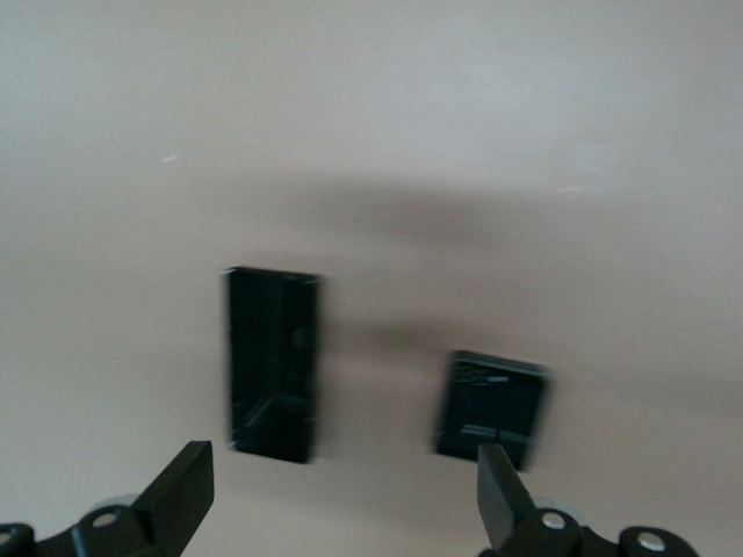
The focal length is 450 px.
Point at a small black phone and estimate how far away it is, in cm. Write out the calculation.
Position in the image: (491, 410)
Opposite edges: (441, 400), (539, 419)
Apparent size = √((539 - 441)² + (419 - 400)²) = 100 px
True size ≈ 7.0 cm
Depth = focal length × true size / apparent size = 450 × 7.0 / 100 = 31.5 cm
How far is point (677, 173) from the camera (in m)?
0.270
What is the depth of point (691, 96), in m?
0.257
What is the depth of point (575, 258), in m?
0.295
